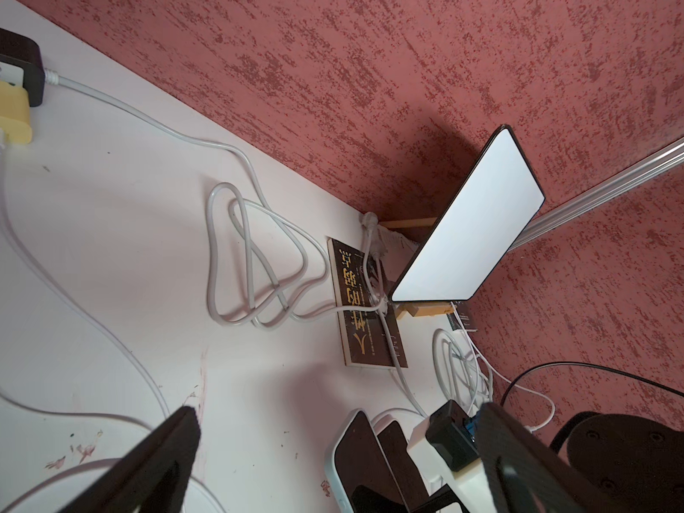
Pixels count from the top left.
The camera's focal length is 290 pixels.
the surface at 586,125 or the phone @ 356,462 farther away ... The surface at 586,125
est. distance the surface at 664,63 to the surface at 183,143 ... 77.4cm
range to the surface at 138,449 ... 7.3cm
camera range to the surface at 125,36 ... 35.6cm
